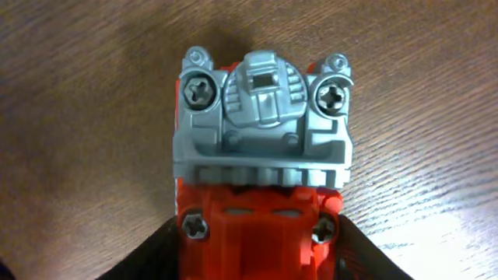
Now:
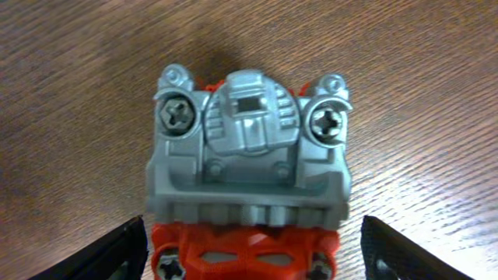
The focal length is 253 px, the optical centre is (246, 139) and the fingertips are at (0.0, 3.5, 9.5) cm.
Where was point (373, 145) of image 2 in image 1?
[368, 110]
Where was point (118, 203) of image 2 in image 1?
[129, 163]
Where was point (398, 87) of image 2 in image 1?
[393, 54]
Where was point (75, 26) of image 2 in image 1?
out of view
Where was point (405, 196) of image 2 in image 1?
[398, 159]
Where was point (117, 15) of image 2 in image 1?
out of view
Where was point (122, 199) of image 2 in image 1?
[133, 159]
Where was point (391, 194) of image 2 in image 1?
[385, 157]
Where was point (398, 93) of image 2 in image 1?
[393, 60]
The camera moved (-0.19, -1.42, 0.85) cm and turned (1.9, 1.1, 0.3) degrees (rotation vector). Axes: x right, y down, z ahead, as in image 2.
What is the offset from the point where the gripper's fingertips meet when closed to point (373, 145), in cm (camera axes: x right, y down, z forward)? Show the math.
In image 1: (368, 110)
Lens distortion: small
Corrected for the turn = (368, 110) rotated by (-1.9, -1.1, -0.3) degrees = (362, 118)
Disparity in y = 118 − 145 = -27 px
Pixels from centre = 118 − 139 = -21 px
Depth = (focal length × move down − pixels from centre × move ahead) / disparity = (253 × (-1.42) − (-21) × 0.85) / (-27) = (-359.26 − (-17.85)) / (-27) = -341.41 / (-27) = 12.6 cm
Right of the camera = (x − centre x) × depth / focal length = (373 − 246) × 12.6 / 253 = 6.3 cm
Down from the camera = (y − centre y) × depth / focal length = (145 − 139) × 12.6 / 253 = 0.3 cm
From the fingertips = (right, down, depth) − fingertips = (6.3, 0.3, 12.6) − (0.0, 3.5, 9.5) = (6.3, -3.2, 3.1) cm
Between the fingers? no
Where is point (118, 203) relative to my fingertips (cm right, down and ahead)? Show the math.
In image 1: (129, 163)
Lens distortion: small
Corrected for the turn = (129, 163) rotated by (-1.9, -1.1, -0.3) degrees = (123, 172)
Disparity in y = 172 − 203 = -31 px
Pixels from centre = 172 − 139 = 33 px
Depth = (focal length × move down − pixels from centre × move ahead) / disparity = (253 × (-1.42) − 33 × 0.85) / (-31) = (-359.26 − 28.05) / (-31) = -387.31 / (-31) = 12.5 cm
Right of the camera = (x − centre x) × depth / focal length = (118 − 246) × 12.5 / 253 = -6.3 cm
Down from the camera = (y − centre y) × depth / focal length = (203 − 139) × 12.5 / 253 = 3.2 cm
From the fingertips = (right, down, depth) − fingertips = (-6.3, 3.2, 12.5) − (0.0, 3.5, 9.5) = (-6.3, -0.3, 3.0) cm
Between the fingers? no
